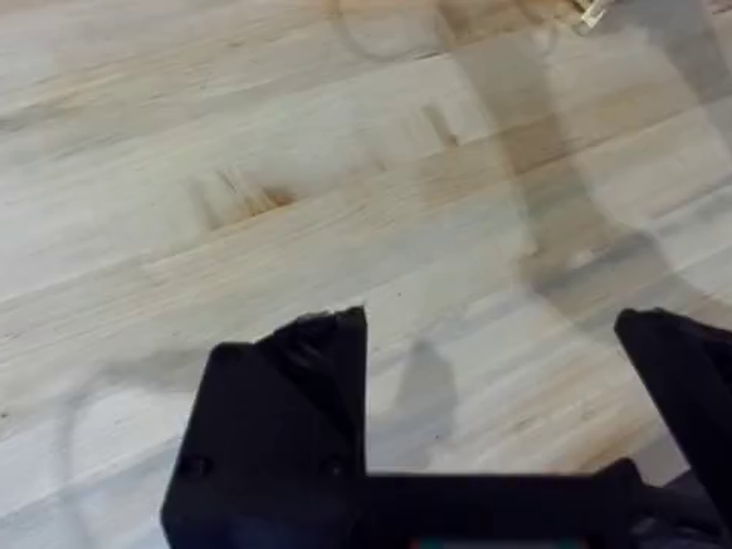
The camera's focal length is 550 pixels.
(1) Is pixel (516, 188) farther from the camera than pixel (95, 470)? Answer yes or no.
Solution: yes
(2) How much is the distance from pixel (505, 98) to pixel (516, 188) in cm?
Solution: 9.0
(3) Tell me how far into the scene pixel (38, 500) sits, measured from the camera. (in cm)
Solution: 37.9
